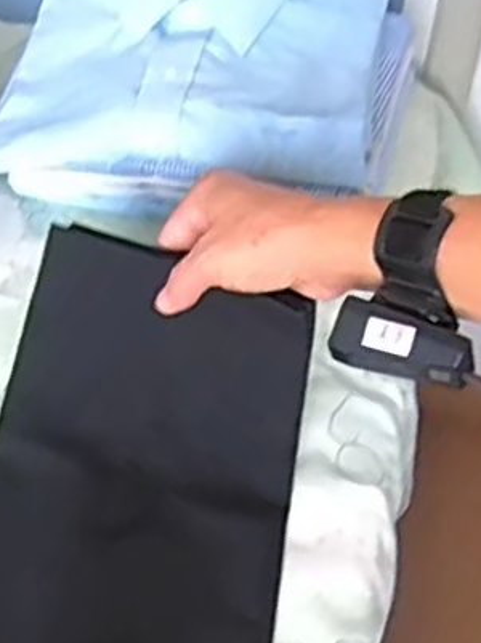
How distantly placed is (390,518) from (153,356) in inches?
7.25

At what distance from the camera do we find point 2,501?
0.599m

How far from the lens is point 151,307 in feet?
2.008

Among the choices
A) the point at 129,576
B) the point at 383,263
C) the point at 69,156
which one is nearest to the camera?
the point at 383,263

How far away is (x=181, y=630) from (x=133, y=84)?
0.405 metres

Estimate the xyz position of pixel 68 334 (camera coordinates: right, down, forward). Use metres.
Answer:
(-0.110, 0.009, 0.628)

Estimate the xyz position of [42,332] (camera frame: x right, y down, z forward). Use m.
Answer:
(-0.127, 0.008, 0.630)

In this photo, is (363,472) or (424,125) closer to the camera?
(363,472)

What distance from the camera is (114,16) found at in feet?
2.649

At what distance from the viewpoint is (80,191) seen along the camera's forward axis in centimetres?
80.1

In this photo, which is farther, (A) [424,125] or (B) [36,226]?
(A) [424,125]

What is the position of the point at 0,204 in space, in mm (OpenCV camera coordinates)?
(-197, -95, 818)

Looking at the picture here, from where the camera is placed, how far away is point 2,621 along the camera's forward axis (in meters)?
0.546

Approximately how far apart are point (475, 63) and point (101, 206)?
50.5cm

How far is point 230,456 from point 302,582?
91 mm

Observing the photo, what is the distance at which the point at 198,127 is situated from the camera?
71.1 cm

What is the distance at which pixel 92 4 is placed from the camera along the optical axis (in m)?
0.827

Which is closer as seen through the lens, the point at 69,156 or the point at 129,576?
the point at 129,576

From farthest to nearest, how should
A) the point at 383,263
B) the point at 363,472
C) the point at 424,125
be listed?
the point at 424,125, the point at 363,472, the point at 383,263

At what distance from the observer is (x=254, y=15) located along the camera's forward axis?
2.599 ft

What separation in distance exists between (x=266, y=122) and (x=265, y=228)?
8.12 inches

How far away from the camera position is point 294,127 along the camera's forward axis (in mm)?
703

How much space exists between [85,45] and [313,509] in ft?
1.399
